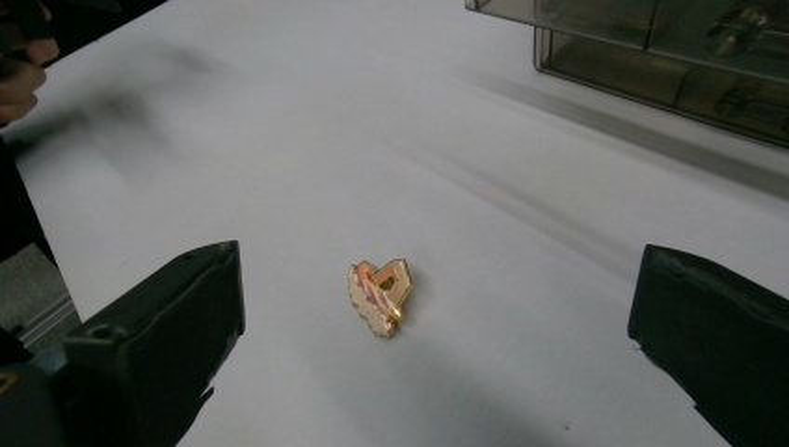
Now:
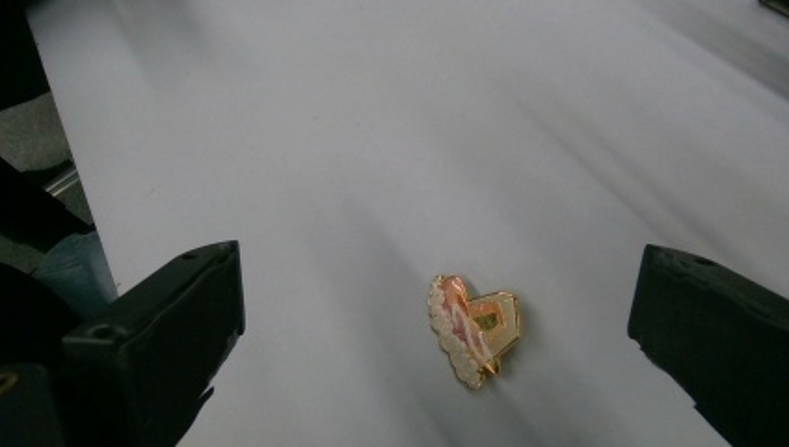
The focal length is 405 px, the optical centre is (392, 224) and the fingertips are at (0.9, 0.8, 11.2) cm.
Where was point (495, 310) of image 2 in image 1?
[392, 272]
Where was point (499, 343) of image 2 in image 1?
[397, 294]
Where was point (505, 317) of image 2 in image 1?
[399, 275]
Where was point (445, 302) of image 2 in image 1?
[359, 281]
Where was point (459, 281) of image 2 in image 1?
[366, 264]
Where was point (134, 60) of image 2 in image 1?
[111, 175]
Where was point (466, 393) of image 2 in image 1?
[382, 343]
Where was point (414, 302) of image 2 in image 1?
[334, 293]
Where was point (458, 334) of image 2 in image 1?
[370, 300]
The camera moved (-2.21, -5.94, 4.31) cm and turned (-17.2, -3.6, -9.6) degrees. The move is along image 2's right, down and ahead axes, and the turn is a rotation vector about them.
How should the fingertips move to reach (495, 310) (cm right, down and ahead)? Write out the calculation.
Match in image 1: (392, 272)
Lens distortion: small
Without the rotation = (392, 272) rotated by (17.2, 3.6, 9.6) degrees = (420, 151)
Disparity in y = 151 − 310 = -159 px
Pixels from centre = 151 − 224 = -73 px
Depth = (focal length × move down − pixels from centre × move ahead) / disparity = (405 × (-5.94) − (-73) × 4.31) / (-159) = (-2405.7 − (-314.63)) / (-159) = -2091.07 / (-159) = 13.2 cm
Right of the camera = (x − centre x) × depth / focal length = (495 − 392) × 13.2 / 405 = 3.4 cm
Down from the camera = (y − centre y) × depth / focal length = (310 − 224) × 13.2 / 405 = 2.8 cm
Offset = (right, down, depth) − fingertips = (3.4, 2.8, 13.2) − (0.9, 0.8, 11.2) = (2.5, 2.0, 2.0) cm
If I closed now, would that point be between the fingertips? no
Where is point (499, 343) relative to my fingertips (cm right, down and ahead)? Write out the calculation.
Match in image 1: (397, 294)
Lens distortion: small
Without the rotation = (397, 294) rotated by (17.2, 3.6, 9.6) degrees = (421, 174)
Disparity in y = 174 − 343 = -169 px
Pixels from centre = 174 − 224 = -50 px
Depth = (focal length × move down − pixels from centre × move ahead) / disparity = (405 × (-5.94) − (-50) × 4.31) / (-169) = (-2405.7 − (-215.5)) / (-169) = -2190.2 / (-169) = 13.0 cm
Right of the camera = (x − centre x) × depth / focal length = (499 − 392) × 13.0 / 405 = 3.4 cm
Down from the camera = (y − centre y) × depth / focal length = (343 − 224) × 13.0 / 405 = 3.8 cm
Offset = (right, down, depth) − fingertips = (3.4, 3.8, 13.0) − (0.9, 0.8, 11.2) = (2.5, 3.0, 1.8) cm
If I closed now, would that point be between the fingertips? no
